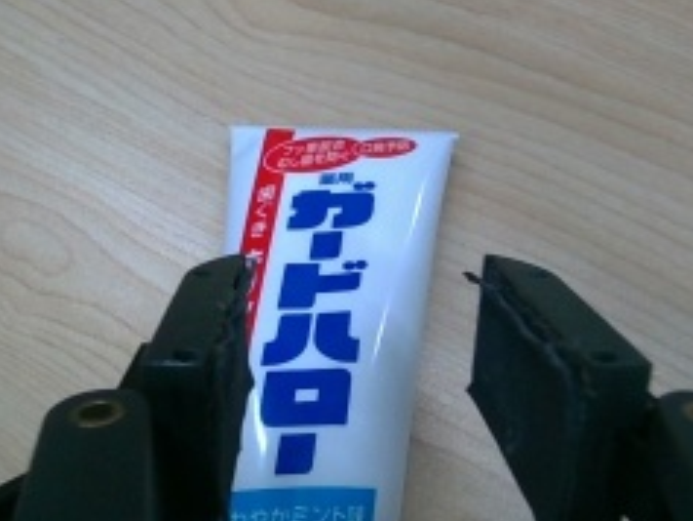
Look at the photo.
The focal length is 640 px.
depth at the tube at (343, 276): 142 mm.
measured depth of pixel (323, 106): 187 mm.
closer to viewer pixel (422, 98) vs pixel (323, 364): Pixel (323, 364).
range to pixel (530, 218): 173 mm.
